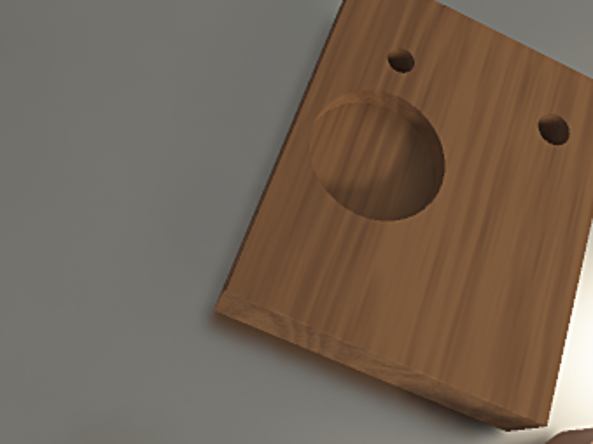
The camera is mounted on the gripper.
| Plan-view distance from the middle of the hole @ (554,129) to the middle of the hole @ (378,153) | 7.2 cm |
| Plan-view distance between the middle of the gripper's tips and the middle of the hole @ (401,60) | 15.6 cm |
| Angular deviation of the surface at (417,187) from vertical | 90° |
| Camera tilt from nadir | 25° |
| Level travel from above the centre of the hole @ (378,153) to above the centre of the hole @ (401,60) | 3.9 cm |
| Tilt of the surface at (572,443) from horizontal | 89° |
